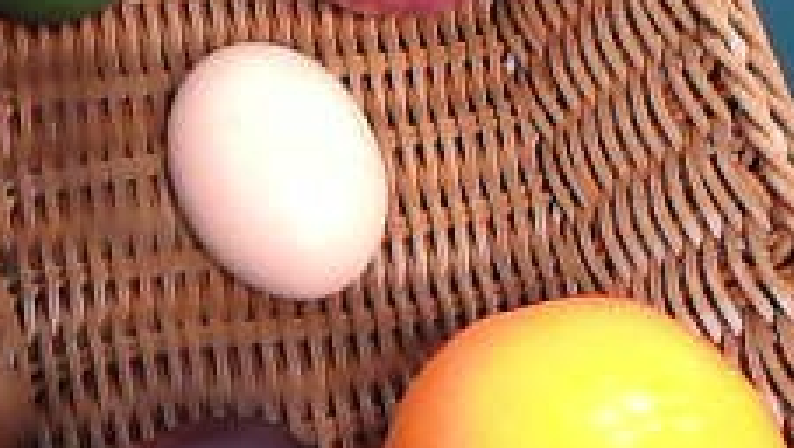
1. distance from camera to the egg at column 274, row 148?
32.6 cm.
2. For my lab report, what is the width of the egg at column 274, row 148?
4.3 cm.
